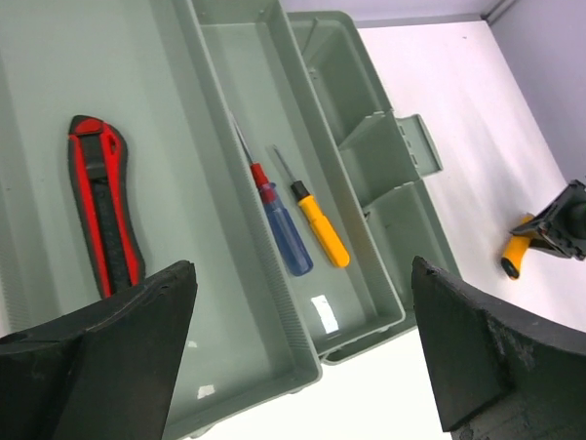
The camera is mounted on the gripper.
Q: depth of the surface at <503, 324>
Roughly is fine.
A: 82 millimetres
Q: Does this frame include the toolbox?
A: yes
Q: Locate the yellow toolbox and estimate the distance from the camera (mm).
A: no yellow toolbox visible
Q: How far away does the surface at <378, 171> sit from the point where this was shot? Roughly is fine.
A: 546 millimetres
